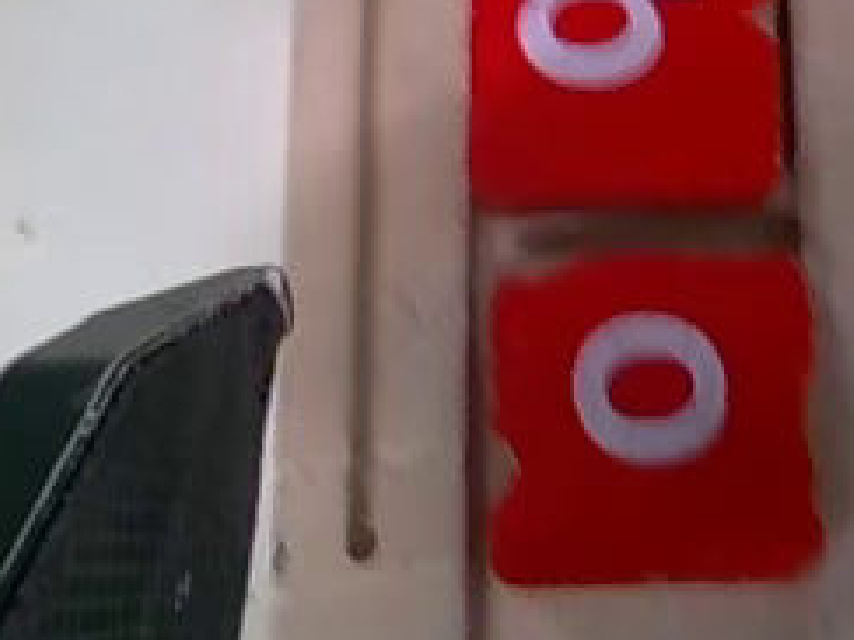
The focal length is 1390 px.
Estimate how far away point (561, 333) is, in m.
0.133
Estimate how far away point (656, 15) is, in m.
0.140
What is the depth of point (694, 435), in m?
0.131
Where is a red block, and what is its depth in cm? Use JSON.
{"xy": [652, 372], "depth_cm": 13.2}
